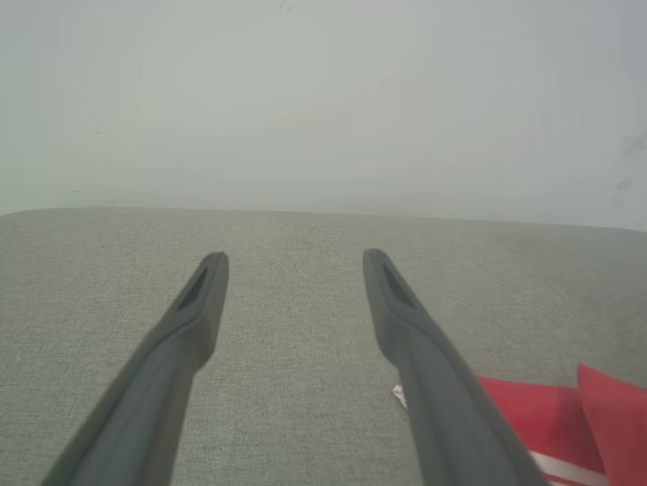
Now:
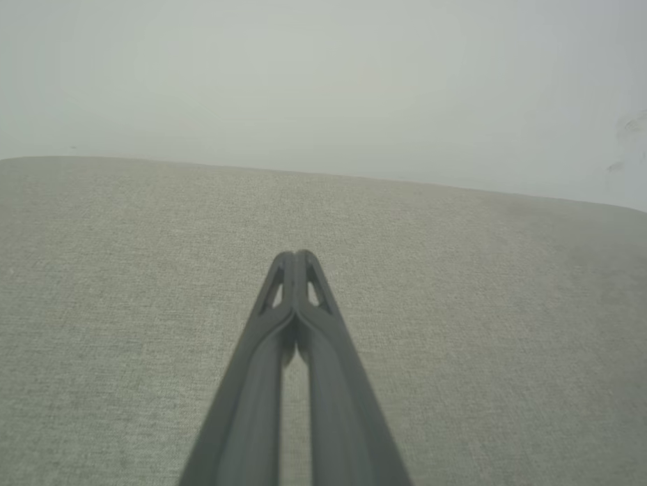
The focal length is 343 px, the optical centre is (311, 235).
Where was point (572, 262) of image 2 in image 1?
[586, 308]
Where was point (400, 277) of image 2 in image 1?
hidden
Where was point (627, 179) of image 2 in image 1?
[634, 197]
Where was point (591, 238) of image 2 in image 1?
[603, 276]
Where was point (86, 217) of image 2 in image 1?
[91, 286]
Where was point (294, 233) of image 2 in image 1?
[302, 294]
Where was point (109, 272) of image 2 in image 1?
[116, 353]
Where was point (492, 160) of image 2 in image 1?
[496, 186]
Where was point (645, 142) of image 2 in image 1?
out of view
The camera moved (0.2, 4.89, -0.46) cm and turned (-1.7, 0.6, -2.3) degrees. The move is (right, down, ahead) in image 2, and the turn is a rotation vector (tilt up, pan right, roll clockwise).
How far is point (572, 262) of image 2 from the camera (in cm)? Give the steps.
In image 1: (586, 308)
Lens distortion: too large to triangulate
Depth by eye ≈ 35.9 cm
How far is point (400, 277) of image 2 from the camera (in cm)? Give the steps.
In image 1: hidden, so can't triangulate
Depth by eye ≈ 30.3 cm
